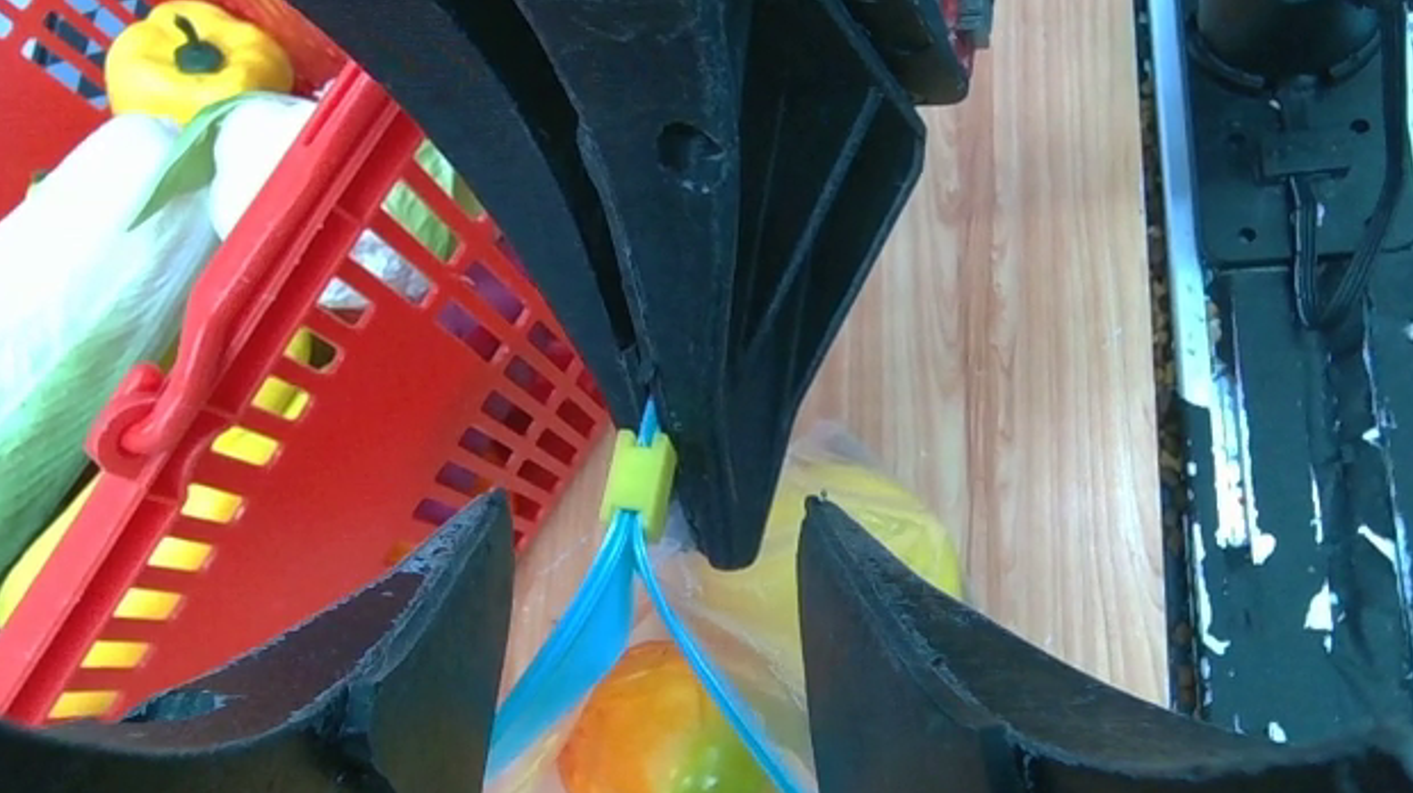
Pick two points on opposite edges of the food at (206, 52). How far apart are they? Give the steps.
True size ≈ 6.9 cm
Endpoints: (108, 85), (264, 34)
Apparent size = √((264 - 108)² + (85 - 34)²) = 164 px
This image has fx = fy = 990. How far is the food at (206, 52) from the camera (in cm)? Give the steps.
Depth = focal length × true size / apparent size = 990 × 6.9 / 164 = 41.7 cm
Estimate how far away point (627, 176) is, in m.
0.117
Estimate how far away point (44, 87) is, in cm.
43.9
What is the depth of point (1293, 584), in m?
0.336
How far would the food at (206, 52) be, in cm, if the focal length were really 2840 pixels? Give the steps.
Depth = focal length × true size / apparent size = 2840 × 6.9 / 164 = 119.5 cm
